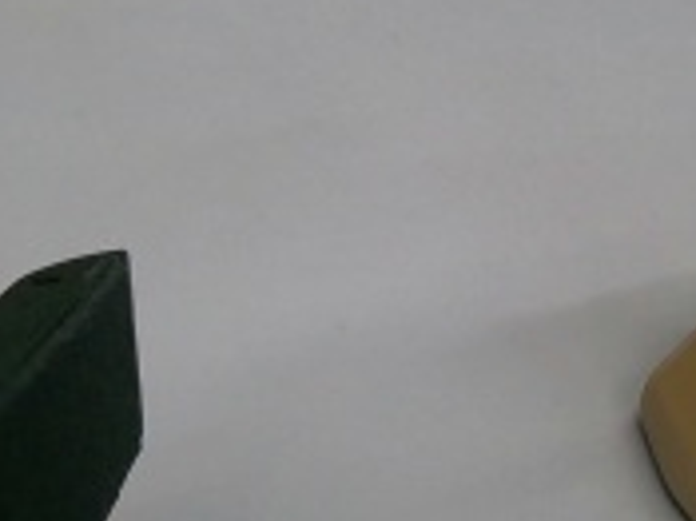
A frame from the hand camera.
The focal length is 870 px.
Estimate the camera's range to the spot at (288,332).
230 millimetres.
How far off is the spot at (25,61) from the spot at (121,284)?
203 millimetres.
The spot at (25,61) or the spot at (570,399): which one is nearer the camera?
The spot at (570,399).
Can you measure the spot at (475,403) to the spot at (41,220)?
126 millimetres.
Check which of the spot at (121,284) and the spot at (41,220) is farther from the camera.
The spot at (41,220).
300 millimetres — is the spot at (387,292) closer than that to the camera?
Yep.
Please give distance of the spot at (288,332) from the spot at (387,292).
33 millimetres.
Tell me how far into the scene the spot at (475,403) sits, measured from the camera.
227 millimetres.
